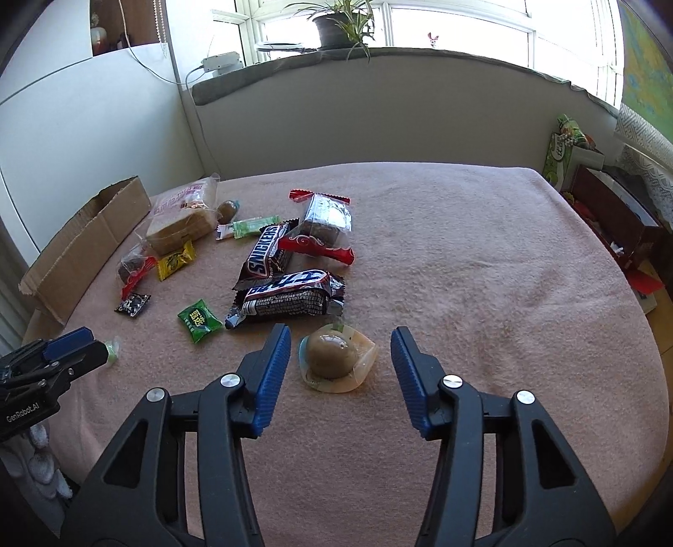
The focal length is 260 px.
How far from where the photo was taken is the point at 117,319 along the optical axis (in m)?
0.173

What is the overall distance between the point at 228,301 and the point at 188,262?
79 mm

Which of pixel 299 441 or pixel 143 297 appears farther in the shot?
pixel 143 297

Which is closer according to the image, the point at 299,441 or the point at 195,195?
the point at 299,441

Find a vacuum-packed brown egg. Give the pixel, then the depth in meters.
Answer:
(332, 358), 0.123 meters

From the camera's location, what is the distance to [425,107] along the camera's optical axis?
577 mm

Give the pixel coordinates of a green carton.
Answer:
(562,152)

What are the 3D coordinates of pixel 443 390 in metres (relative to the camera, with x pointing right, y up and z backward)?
(0.034, -0.040, -0.071)

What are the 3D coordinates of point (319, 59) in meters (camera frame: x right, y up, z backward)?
(-0.049, 0.532, -0.514)

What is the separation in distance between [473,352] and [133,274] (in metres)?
0.280

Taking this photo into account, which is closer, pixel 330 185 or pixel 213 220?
pixel 213 220

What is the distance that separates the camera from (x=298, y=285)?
0.155 m

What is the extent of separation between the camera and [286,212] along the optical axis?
259 mm

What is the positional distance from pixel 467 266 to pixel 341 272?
9.3 centimetres

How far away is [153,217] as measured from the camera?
244 millimetres

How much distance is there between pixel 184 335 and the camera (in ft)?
0.521

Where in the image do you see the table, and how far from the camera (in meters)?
(483, 261), 0.174 meters

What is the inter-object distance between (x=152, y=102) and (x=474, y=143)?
3.068 feet

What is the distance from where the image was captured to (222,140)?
68.2cm

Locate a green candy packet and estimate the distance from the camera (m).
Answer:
[197, 319], 0.163 m

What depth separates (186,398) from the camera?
68 millimetres
